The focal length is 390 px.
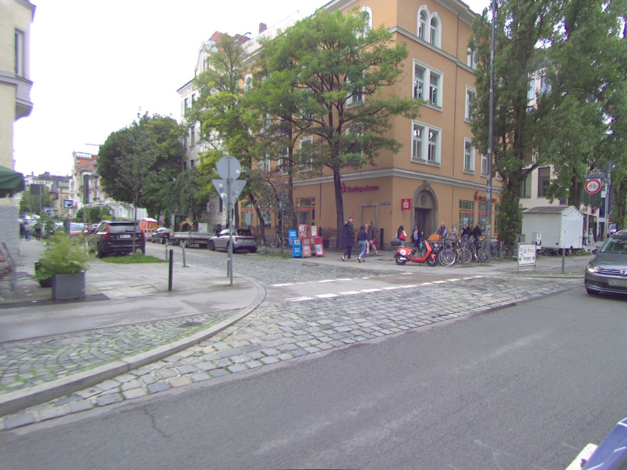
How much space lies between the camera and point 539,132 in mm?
18448

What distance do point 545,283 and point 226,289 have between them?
352 inches

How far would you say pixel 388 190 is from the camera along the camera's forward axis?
24.0 m

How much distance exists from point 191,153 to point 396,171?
32225 mm

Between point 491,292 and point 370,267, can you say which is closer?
point 491,292

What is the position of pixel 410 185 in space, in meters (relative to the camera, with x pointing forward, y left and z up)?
(24.69, -6.17, 3.07)

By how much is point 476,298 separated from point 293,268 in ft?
22.1

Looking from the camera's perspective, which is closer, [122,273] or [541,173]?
[122,273]

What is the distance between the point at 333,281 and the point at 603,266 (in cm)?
668

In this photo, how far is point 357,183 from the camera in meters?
26.1

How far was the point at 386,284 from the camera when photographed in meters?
10.0

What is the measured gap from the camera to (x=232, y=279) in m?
10.3

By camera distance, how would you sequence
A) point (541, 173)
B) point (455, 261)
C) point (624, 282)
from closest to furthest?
1. point (624, 282)
2. point (455, 261)
3. point (541, 173)

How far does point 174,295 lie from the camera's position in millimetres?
7823

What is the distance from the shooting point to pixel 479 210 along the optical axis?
30640 mm

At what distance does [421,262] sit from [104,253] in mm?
14194

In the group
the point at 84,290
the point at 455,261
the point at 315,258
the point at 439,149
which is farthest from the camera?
the point at 439,149

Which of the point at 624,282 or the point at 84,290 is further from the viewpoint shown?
the point at 624,282

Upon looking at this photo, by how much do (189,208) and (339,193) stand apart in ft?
77.3

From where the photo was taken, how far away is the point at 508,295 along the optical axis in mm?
9036

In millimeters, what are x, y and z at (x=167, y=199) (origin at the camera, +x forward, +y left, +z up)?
(42593, 15893, 3772)

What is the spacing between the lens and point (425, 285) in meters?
9.91

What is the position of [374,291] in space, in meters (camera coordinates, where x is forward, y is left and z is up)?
(8.76, -1.38, -1.24)
